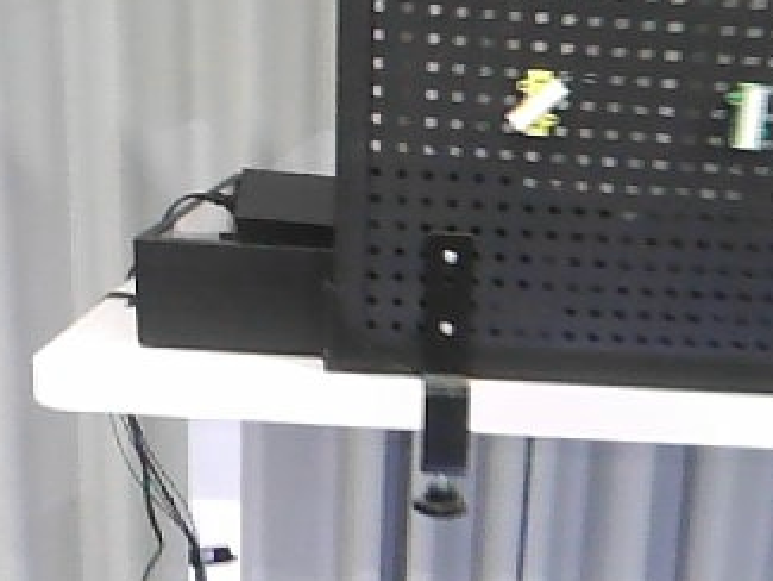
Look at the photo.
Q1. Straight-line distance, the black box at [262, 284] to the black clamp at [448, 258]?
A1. 0.128 meters

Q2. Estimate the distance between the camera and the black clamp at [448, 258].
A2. 0.727 meters

